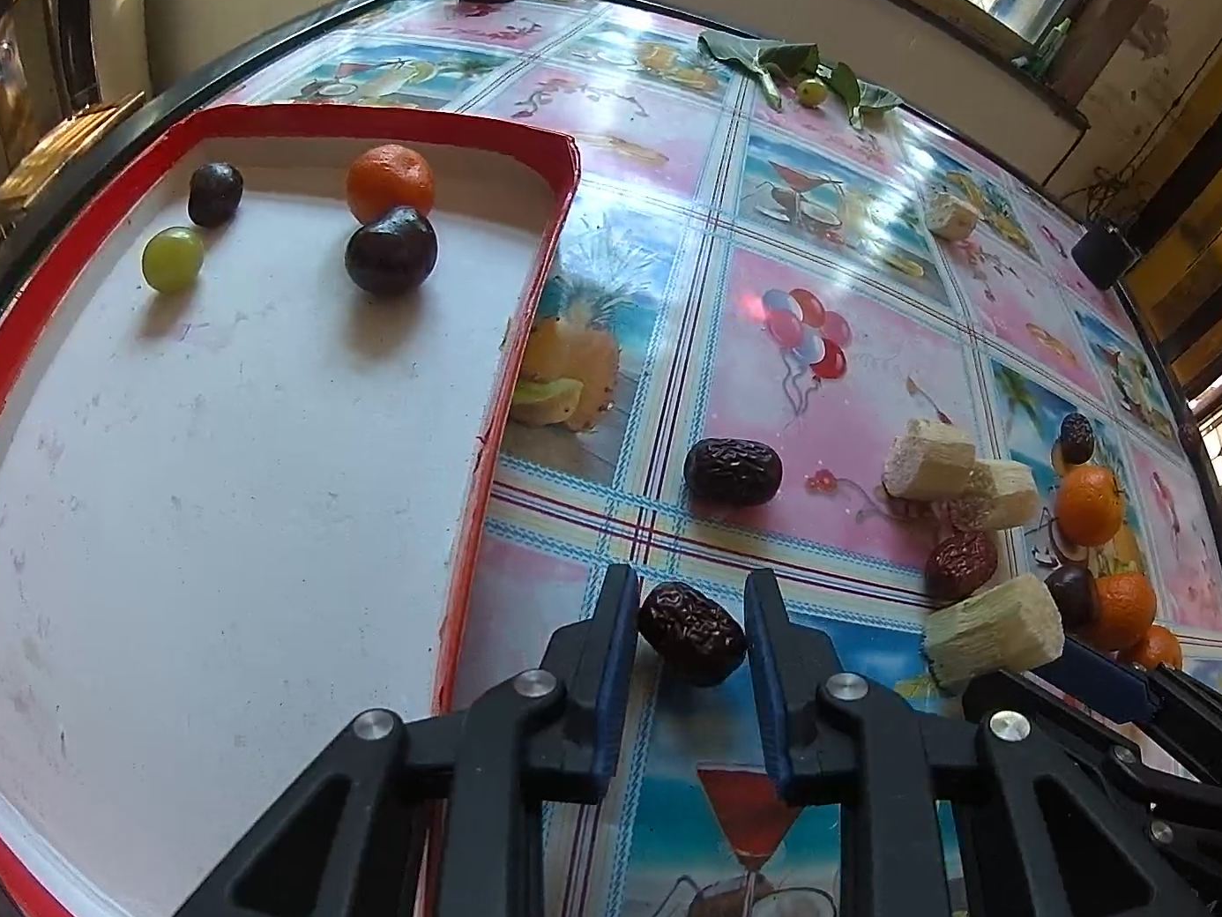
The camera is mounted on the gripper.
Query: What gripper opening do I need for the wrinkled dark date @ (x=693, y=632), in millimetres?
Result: Around 18 mm.
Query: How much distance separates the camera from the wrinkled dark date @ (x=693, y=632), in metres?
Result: Around 0.11 m.
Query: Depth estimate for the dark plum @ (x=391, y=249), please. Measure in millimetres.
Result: Around 132 mm.
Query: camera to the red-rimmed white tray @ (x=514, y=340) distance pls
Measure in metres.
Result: Around 0.14 m.
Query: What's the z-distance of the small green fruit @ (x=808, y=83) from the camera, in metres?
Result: Around 0.35 m.
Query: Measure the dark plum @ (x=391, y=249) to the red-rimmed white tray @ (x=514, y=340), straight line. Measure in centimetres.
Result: Around 5 cm.
